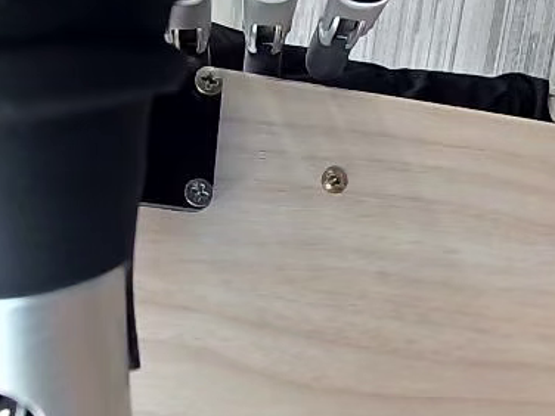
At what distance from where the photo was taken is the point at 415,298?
0.191 meters

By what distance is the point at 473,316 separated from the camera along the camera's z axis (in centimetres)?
19.9

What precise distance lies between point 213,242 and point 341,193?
0.050 metres

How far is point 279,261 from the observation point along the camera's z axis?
167 millimetres

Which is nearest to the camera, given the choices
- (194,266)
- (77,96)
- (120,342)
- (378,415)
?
(77,96)

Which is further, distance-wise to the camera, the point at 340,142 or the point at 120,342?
the point at 340,142

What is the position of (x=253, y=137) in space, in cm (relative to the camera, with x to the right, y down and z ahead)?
(-0.8, -2.4, 15.1)

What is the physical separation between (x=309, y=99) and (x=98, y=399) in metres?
0.122

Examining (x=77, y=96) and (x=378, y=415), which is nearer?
(x=77, y=96)

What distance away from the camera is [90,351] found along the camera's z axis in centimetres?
6.4

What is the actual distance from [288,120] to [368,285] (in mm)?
73

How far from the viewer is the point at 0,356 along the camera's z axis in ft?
0.187

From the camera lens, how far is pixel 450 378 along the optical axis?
0.652 ft

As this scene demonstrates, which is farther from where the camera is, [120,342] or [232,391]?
[232,391]

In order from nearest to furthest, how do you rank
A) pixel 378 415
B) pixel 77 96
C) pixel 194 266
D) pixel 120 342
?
pixel 77 96 < pixel 120 342 < pixel 194 266 < pixel 378 415

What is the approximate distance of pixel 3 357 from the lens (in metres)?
0.057

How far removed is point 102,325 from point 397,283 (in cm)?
14.3

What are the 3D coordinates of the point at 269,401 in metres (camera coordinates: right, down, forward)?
(-0.004, 0.074, 0.174)

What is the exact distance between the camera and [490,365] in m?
0.203

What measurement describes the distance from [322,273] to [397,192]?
4.2cm

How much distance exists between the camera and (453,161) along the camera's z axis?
0.610 ft

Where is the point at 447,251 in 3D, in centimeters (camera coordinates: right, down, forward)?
(6.6, 1.7, 19.3)

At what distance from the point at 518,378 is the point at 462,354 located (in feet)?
0.093
